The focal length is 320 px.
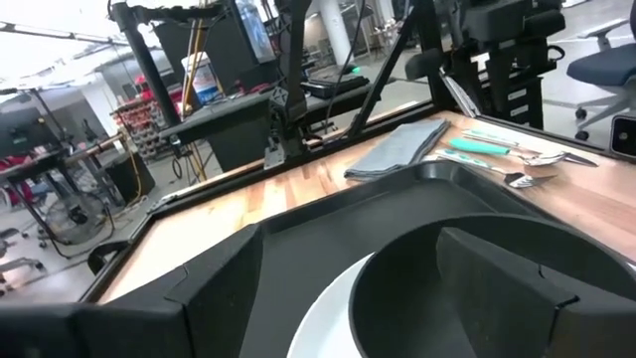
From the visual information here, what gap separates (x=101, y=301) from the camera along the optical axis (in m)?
0.49

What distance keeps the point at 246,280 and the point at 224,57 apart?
1319 mm

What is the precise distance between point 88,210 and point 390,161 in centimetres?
373.0

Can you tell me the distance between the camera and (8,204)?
11.268 feet

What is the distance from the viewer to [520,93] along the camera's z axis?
0.73 metres

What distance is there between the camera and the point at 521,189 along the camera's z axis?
396 millimetres

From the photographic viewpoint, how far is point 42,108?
11.618 feet

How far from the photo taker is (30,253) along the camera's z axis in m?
3.31

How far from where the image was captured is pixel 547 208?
34.8 centimetres

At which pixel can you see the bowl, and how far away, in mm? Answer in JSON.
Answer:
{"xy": [397, 298], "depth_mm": 244}

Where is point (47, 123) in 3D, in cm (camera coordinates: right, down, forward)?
(-291.8, -61.4, 339.3)

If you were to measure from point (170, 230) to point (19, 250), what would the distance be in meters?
4.07

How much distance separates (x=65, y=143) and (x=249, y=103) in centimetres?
363.9

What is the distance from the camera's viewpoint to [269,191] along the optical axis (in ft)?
2.18

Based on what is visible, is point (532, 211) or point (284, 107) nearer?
point (532, 211)

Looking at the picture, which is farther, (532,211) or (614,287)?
(532,211)

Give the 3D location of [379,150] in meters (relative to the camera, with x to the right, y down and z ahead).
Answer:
(0.112, -0.059, 0.621)

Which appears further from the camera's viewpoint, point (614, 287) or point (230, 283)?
point (614, 287)
